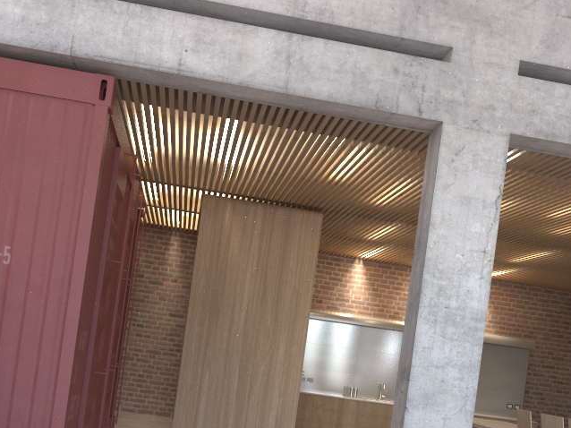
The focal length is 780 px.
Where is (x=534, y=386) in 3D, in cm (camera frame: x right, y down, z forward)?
(452, 309, 1392)

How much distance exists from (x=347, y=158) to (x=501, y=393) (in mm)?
7592

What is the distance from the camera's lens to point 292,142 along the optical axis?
715cm

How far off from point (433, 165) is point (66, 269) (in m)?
2.82

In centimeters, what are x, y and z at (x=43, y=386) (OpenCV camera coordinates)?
(-172, 121, 544)

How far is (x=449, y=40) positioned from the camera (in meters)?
6.12

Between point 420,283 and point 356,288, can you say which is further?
point 356,288

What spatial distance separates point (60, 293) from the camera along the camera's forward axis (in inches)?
219

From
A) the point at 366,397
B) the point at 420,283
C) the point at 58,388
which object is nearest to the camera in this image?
the point at 58,388

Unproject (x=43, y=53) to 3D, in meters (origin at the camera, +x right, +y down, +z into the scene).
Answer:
(-1.70, -1.11, 5.76)

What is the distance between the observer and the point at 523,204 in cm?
829

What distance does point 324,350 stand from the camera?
1309 cm

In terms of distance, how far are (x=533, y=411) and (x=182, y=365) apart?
24.7 feet

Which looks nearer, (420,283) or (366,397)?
(420,283)

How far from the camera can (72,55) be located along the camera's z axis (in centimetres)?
574

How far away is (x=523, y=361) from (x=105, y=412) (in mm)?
7993

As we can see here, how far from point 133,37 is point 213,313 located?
4.35 meters

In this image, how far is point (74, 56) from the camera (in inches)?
226

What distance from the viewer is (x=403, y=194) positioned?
8531 millimetres

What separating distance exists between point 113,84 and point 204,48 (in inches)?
27.6

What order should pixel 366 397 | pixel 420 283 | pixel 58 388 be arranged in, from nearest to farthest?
1. pixel 58 388
2. pixel 420 283
3. pixel 366 397

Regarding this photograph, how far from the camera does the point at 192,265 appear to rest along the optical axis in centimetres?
1345

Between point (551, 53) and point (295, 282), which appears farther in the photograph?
point (295, 282)
